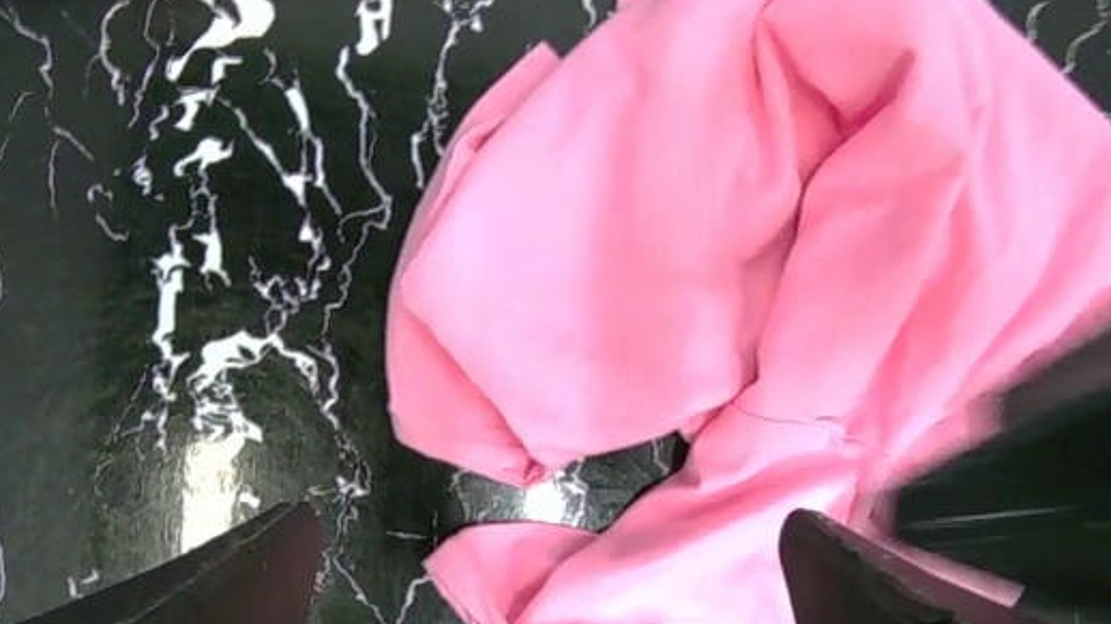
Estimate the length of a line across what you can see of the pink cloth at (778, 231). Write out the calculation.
True size: about 31.9 cm
Edges: (444, 592), (989, 6)
Size in pixels = sqrt((989 - 444)^2 + (592 - 6)^2) = 800 px
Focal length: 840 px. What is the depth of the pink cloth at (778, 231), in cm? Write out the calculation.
Distance = focal length * true size / size in pixels = 840 * 31.9 / 800 = 33.5 cm
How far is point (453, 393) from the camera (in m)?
0.311
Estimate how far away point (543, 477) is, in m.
0.332
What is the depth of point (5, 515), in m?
0.303
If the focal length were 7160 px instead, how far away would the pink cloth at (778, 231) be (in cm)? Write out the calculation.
Distance = focal length * true size / size in pixels = 7160 * 31.9 / 800 = 285.5 cm
